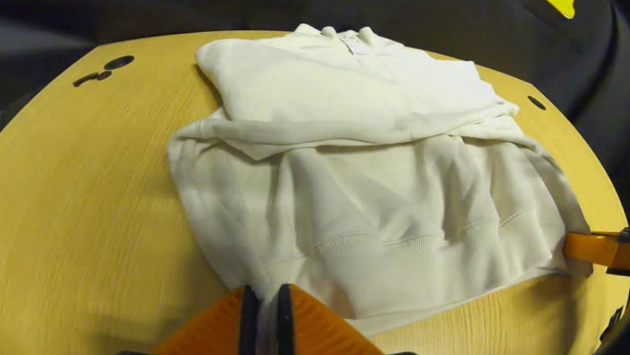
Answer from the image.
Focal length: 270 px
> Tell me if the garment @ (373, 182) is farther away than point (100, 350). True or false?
true
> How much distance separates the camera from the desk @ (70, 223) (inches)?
Somewhere near 5.4 inches.
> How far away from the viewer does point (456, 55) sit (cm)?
About 45.4 centimeters from the camera.
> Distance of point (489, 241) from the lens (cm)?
Approximately 15.5 centimeters.
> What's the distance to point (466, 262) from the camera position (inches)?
Roughly 5.9 inches.
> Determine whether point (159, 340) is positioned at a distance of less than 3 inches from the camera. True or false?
false
